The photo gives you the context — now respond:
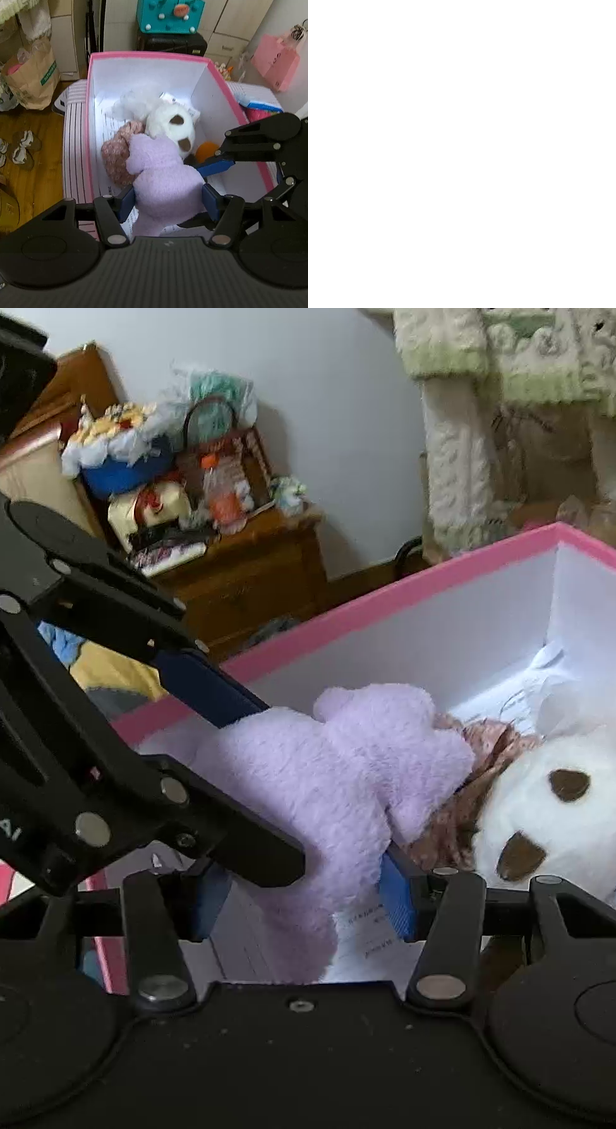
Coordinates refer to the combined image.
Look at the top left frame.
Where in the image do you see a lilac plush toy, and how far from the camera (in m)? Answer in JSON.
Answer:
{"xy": [163, 180], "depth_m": 0.146}

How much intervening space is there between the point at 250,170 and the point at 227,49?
47.82 inches

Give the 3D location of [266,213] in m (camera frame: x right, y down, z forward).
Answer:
(0.058, 0.032, 0.075)

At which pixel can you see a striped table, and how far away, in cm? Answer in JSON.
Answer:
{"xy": [72, 142], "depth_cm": 27.6}

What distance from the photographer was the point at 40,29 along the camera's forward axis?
2.096 ft

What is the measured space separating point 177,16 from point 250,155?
777 mm

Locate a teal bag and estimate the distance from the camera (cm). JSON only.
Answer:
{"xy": [169, 14], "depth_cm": 62.4}

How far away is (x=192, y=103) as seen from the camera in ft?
1.159

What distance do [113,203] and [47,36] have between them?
44.08 inches

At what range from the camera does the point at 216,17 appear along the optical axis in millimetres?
804

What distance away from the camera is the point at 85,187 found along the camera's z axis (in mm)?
246

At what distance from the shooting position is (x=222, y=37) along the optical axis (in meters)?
0.953

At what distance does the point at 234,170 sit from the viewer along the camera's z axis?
0.256m

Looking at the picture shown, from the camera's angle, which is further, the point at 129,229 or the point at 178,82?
the point at 178,82

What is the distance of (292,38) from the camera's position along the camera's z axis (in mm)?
618

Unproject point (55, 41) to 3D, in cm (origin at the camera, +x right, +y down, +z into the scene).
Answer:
(-64.2, -69.1, 82.6)

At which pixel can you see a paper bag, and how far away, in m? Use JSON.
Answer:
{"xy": [32, 75], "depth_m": 0.671}

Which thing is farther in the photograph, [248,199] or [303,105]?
[303,105]

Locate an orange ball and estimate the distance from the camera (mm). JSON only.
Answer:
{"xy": [205, 150], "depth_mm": 277}

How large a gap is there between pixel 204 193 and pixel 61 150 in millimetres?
1005

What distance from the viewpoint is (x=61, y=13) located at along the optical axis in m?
0.674

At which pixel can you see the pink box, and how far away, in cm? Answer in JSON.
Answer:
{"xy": [147, 57], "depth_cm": 25.3}

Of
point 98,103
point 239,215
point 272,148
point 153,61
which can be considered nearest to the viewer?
point 239,215
